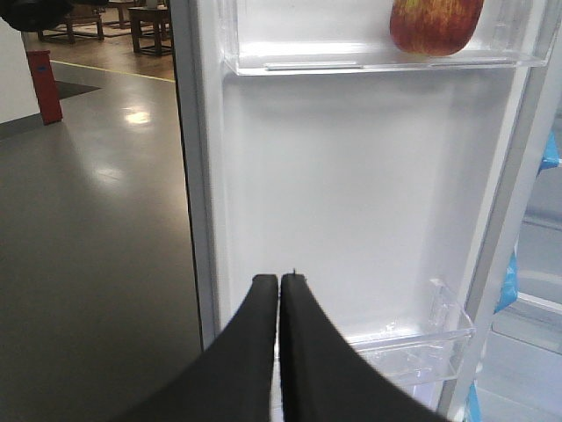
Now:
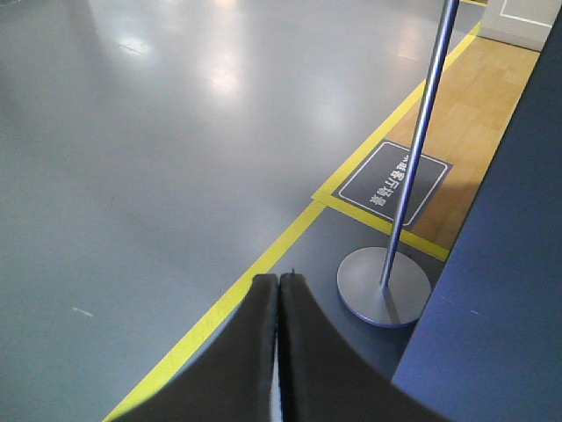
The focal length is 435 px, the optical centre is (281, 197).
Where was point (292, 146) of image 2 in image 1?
hidden
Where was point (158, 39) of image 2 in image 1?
[134, 171]
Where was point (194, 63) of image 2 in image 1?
[169, 190]
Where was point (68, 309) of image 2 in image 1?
out of view
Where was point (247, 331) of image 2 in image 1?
on the gripper
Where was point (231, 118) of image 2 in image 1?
hidden
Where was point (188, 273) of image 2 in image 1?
hidden
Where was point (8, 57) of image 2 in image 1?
out of view
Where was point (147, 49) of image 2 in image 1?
[124, 181]
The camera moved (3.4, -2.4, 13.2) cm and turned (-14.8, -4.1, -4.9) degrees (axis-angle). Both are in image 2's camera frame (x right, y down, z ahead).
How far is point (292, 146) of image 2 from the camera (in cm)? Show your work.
In image 1: hidden, so can't triangulate
Estimated depth ≈ 182.8 cm
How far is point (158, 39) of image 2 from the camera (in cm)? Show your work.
In image 1: (134, 171)
Lens distortion: small
Corrected for the turn = (134, 171) rotated by (14.8, 4.1, 4.9) degrees = (169, 44)
Shift in x = 169 − 158 = 11 px
Pixels from centre = 169 − 281 = -112 px
Depth = (focal length × move right − pixels from centre × move ahead) / shift = (435 × 3.4 − (-112) × 13.2) / 11 = (1479 − (-1478.4)) / 11 = 2957.4 / 11 = 268.9 cm
